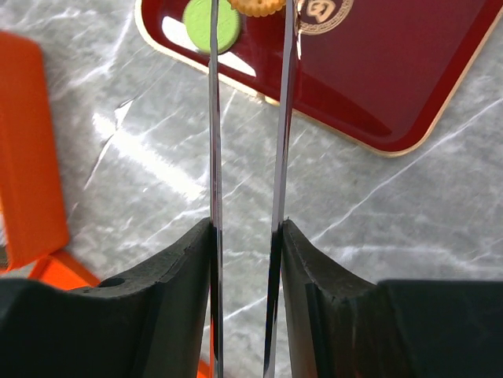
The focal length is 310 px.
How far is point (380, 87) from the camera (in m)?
0.23
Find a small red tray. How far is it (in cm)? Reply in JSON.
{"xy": [383, 66], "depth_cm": 23.2}
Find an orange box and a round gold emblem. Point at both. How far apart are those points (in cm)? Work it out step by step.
Orange box: at (32, 205), depth ~ 26.5 cm
Round gold emblem: at (320, 15), depth ~ 23.1 cm
Difference in the image plane ~ 28.2 cm
Depth difference = 26.5 - 23.1 = 3.4 cm
Straight-line distance = sqrt(difference in the image plane**2 + depth difference**2) = sqrt(28.2**2 + 3.4**2) = 28.4 cm
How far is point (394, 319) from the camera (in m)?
0.03
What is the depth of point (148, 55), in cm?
26.0
